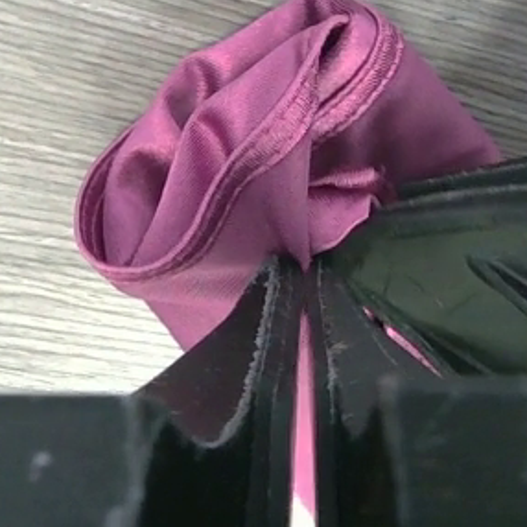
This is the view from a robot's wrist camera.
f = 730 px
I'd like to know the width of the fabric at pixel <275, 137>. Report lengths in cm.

~5.0 cm.

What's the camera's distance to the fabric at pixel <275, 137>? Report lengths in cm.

~14.1 cm.

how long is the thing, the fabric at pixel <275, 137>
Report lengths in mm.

~83 mm.

